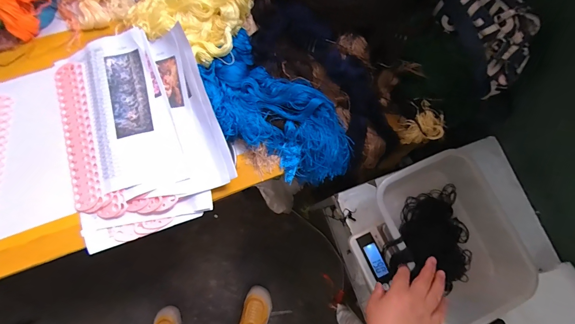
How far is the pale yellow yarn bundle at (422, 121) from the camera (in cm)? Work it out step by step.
Opposite edges: (396, 130), (444, 130)
True size ≈ 9.4 cm
Apparent size = 444 - 396 = 48 px
Focal length ≈ 290 px
Distance from the camera = focal length * true size / apparent size = 290 * 9.4 / 48 = 56.8 cm
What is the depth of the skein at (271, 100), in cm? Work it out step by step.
Opposite edges: (211, 63), (345, 172)
True size ≈ 32.3 cm
Apparent size = sqrt((345 - 211)^2 + (172 - 63)^2) = 173 px
Distance from the camera = focal length * true size / apparent size = 290 * 32.3 / 173 = 54.1 cm
